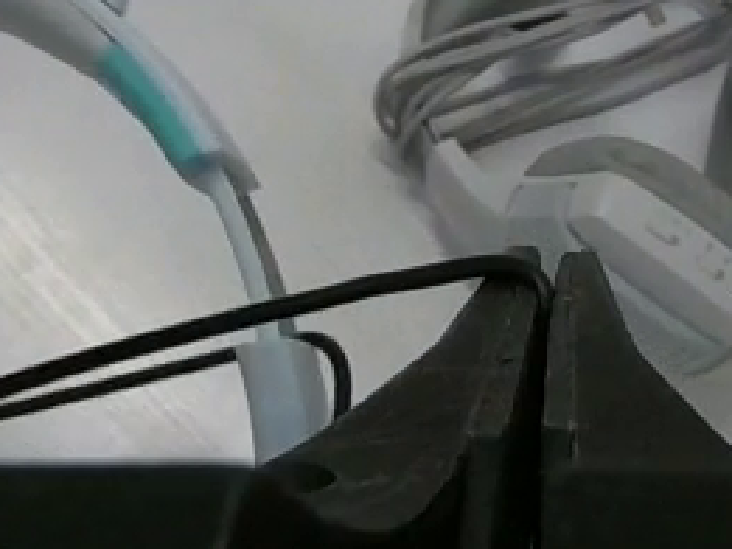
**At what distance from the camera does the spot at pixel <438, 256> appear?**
0.460 metres

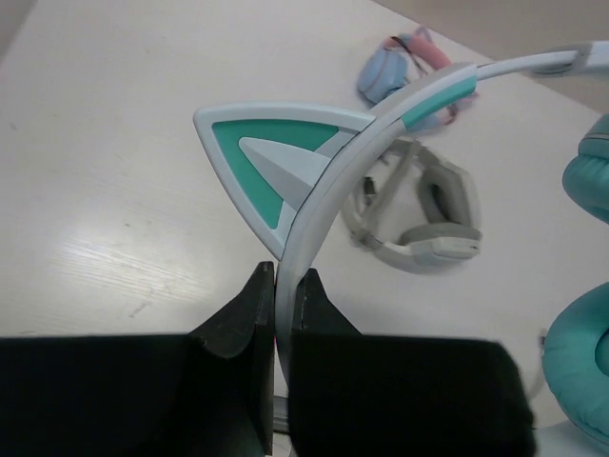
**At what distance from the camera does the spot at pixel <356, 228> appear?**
0.532 metres

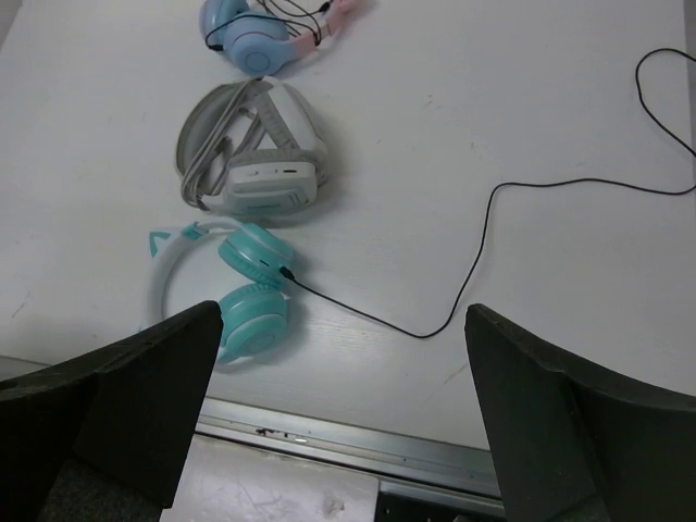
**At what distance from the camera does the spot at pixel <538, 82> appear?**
0.526 metres

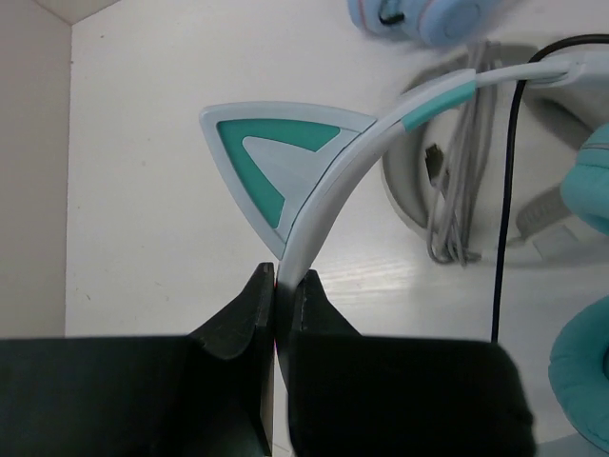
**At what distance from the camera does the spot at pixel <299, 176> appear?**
0.117 metres

